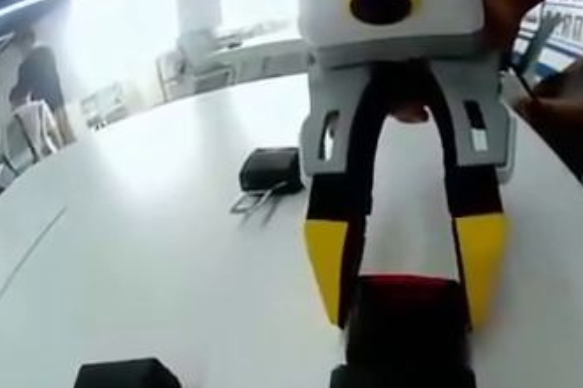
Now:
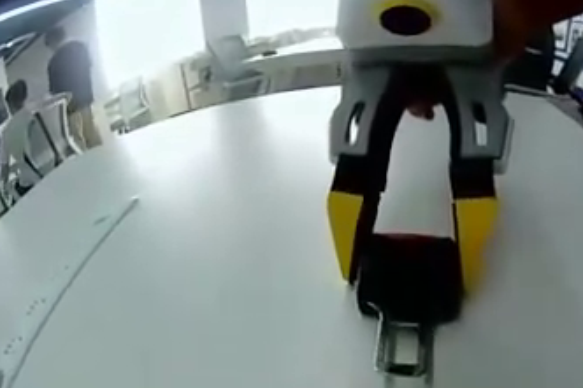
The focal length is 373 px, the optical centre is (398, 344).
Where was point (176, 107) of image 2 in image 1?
[152, 100]
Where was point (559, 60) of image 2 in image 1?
[523, 38]
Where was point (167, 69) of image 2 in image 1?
[142, 64]
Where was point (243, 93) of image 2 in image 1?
[211, 86]
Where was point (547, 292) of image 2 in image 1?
hidden
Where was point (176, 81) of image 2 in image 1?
[151, 75]
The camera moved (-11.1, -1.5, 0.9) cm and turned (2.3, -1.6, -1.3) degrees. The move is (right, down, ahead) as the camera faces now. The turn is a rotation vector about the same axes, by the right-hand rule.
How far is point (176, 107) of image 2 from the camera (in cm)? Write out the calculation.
In image 1: (152, 100)
Lens distortion: too large to triangulate
Depth by eye ~ 270.0 cm
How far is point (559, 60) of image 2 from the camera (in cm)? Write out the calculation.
In image 1: (523, 38)
Lens distortion: too large to triangulate
Depth by eye ~ 133.2 cm
